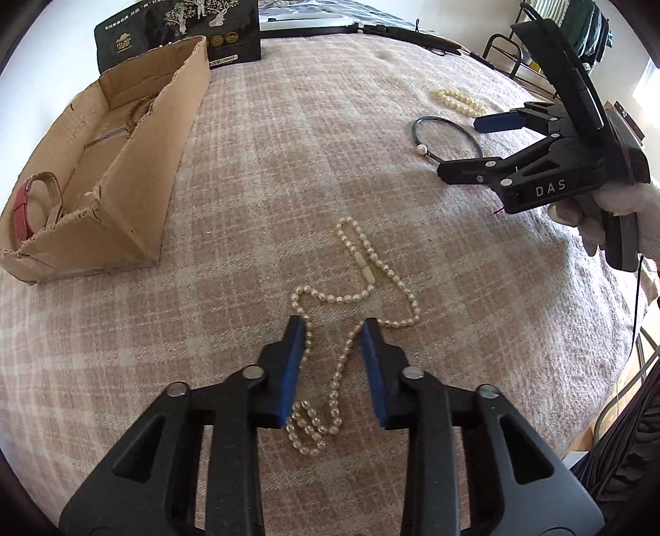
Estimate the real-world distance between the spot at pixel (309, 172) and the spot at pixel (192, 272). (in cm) 9.6 centimetres.
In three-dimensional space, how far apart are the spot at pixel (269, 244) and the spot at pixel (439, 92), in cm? 27.4 centimetres.
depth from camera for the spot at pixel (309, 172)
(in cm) 15.9 centimetres.
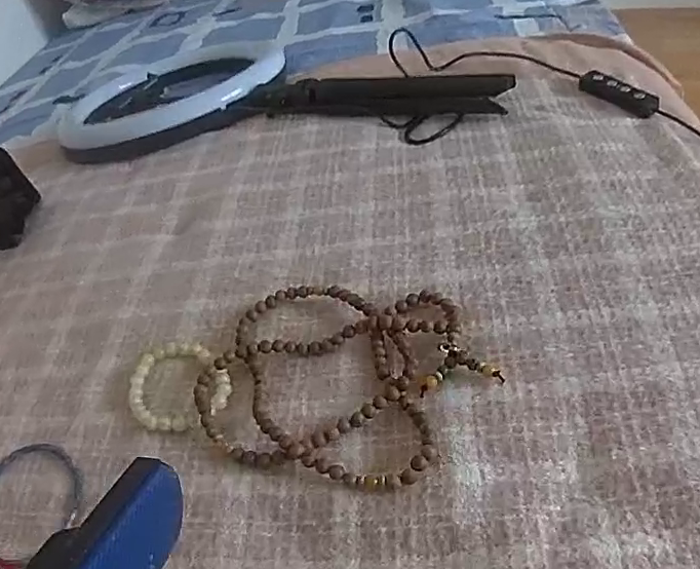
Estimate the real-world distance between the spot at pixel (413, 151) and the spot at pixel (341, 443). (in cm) 24.9 centimetres.
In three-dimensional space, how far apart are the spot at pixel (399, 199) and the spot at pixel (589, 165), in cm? 12.8 centimetres.
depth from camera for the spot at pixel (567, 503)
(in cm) 22.5 centimetres.
